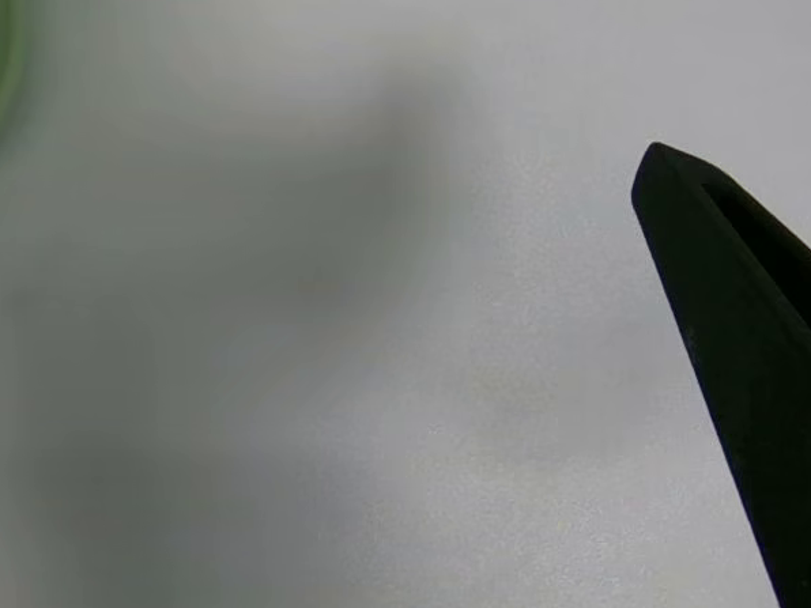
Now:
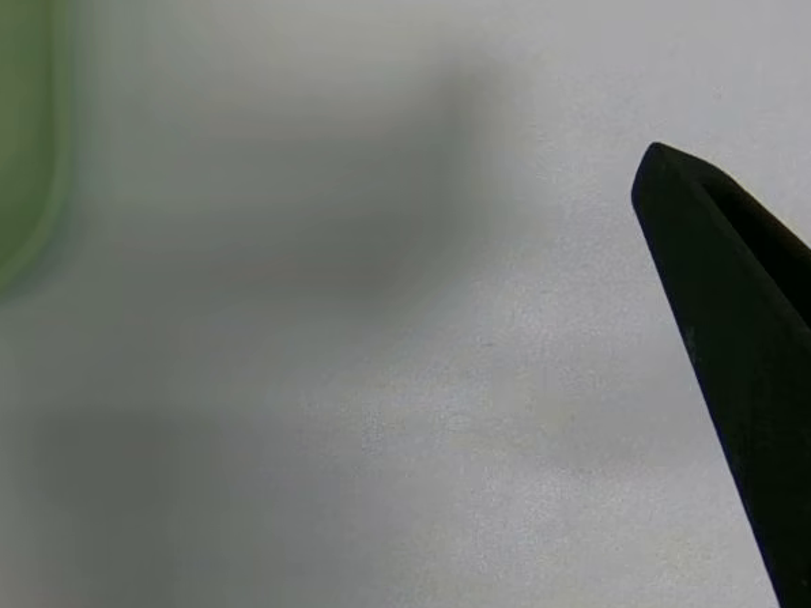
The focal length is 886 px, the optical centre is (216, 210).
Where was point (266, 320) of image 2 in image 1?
[201, 193]
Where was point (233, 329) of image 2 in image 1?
[172, 203]
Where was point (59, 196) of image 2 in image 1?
[16, 84]
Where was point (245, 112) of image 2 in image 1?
[182, 7]
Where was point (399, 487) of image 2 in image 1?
[323, 343]
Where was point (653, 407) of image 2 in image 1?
[547, 263]
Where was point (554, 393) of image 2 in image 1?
[459, 253]
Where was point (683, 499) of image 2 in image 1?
[576, 347]
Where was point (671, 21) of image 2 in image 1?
out of view
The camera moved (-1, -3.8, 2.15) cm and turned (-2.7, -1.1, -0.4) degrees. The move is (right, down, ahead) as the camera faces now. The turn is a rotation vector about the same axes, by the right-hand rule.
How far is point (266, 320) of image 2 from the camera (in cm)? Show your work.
Match in image 1: (201, 193)
Lens distortion: small
Corrected for the turn = (201, 193) rotated by (2.7, 1.1, 0.4) degrees = (218, 151)
Parallax in y = 151 - 320 = -169 px
Pixels from centre = 151 - 210 = -59 px
Depth = (focal length * move down - pixels from centre * move ahead) / parallax = (886 * (-3.8) - (-59) * 2.15) / (-169) = (-3366.8 - (-126.85)) / (-169) = -3239.95 / (-169) = 19.2 cm
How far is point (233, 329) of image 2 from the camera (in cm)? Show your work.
Match in image 1: (172, 203)
Lens distortion: small
Corrected for the turn = (172, 203) rotated by (2.7, 1.1, 0.4) degrees = (189, 161)
Parallax in y = 161 - 329 = -168 px
Pixels from centre = 161 - 210 = -49 px
Depth = (focal length * move down - pixels from centre * move ahead) / parallax = (886 * (-3.8) - (-49) * 2.15) / (-168) = (-3366.8 - (-105.35)) / (-168) = -3261.45 / (-168) = 19.4 cm
